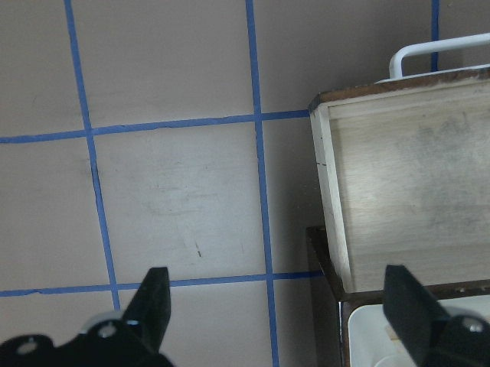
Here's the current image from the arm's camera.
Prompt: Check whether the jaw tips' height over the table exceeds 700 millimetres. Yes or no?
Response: No

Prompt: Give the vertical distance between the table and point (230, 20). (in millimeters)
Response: Roughly 0 millimetres

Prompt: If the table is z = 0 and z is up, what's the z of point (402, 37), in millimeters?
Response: Roughly 0 millimetres

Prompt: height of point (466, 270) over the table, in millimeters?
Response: Roughly 130 millimetres

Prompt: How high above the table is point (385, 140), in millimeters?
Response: Roughly 114 millimetres

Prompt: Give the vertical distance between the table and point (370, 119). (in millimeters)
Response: Roughly 112 millimetres

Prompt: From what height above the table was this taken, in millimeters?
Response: Roughly 502 millimetres

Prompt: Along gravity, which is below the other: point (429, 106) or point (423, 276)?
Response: Point (429, 106)

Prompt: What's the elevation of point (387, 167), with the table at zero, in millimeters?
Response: Roughly 118 millimetres

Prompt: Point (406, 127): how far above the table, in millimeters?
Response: Roughly 112 millimetres

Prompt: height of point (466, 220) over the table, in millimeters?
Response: Roughly 125 millimetres

